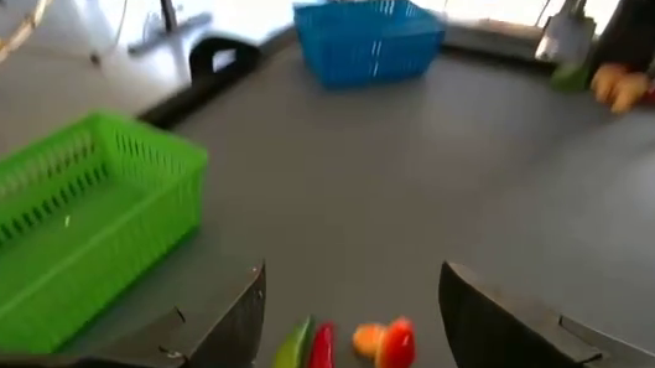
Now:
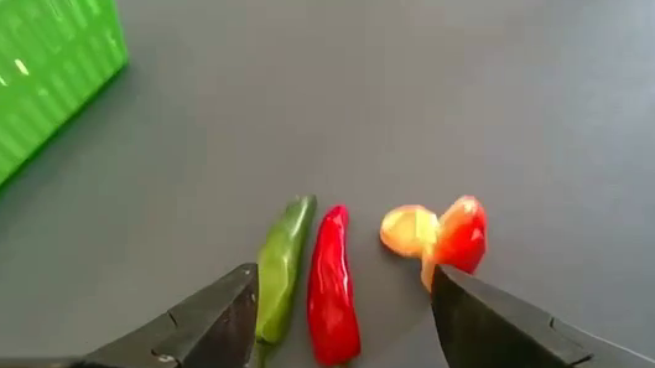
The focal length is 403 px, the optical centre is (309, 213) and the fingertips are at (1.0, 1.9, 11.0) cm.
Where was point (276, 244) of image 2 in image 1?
[290, 344]
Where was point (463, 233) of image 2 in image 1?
[398, 339]
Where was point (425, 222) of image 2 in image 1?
[378, 333]
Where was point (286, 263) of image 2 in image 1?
[295, 355]
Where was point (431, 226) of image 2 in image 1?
[381, 334]
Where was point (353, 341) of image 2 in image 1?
out of view
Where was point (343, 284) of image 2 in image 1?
out of view
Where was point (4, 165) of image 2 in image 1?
[110, 294]
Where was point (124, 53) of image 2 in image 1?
[197, 217]
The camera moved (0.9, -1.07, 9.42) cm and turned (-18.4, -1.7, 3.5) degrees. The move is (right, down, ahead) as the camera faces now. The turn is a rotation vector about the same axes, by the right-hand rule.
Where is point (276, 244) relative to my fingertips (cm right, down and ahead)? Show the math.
Match in image 1: (290, 344)
Lens distortion: small
Without the rotation = (290, 344) rotated by (18.4, 1.7, -3.5) degrees = (306, 211)
Parallax in y = 211 - 244 = -33 px
Pixels from centre = 211 - 213 = -2 px
Depth = (focal length * move down - pixels from centre * move ahead) / parallax = (403 * (-1.07) - (-2) * 9.42) / (-33) = (-431.21 - (-18.84)) / (-33) = -412.37 / (-33) = 12.5 cm
Right of the camera = (x - centre x) * depth / focal length = (276 - 309) * 12.5 / 403 = -1.0 cm
Down from the camera = (y - centre y) * depth / focal length = (244 - 213) * 12.5 / 403 = 1.0 cm
Offset = (right, down, depth) - fingertips = (-1.0, 1.0, 12.5) - (1.0, 1.9, 11.0) = (-2.0, -0.9, 1.5) cm
Between the fingers? no
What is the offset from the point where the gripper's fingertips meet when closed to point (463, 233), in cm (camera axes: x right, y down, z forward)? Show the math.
Match in image 1: (398, 339)
Lens distortion: small
Without the rotation = (398, 339) rotated by (18.4, 1.7, -3.5) degrees = (410, 200)
Parallax in x = 410 - 463 = -53 px
Pixels from centre = 410 - 309 = 101 px
Depth = (focal length * move right - pixels from centre * move ahead) / parallax = (403 * 0.9 - 101 * 9.42) / (-53) = (362.7 - 951.42) / (-53) = -588.72 / (-53) = 11.1 cm
Right of the camera = (x - centre x) * depth / focal length = (463 - 309) * 11.1 / 403 = 4.2 cm
Down from the camera = (y - centre y) * depth / focal length = (233 - 213) * 11.1 / 403 = 0.6 cm
Offset = (right, down, depth) - fingertips = (4.2, 0.6, 11.1) - (1.0, 1.9, 11.0) = (3.2, -1.3, 0.1) cm
Between the fingers? maybe
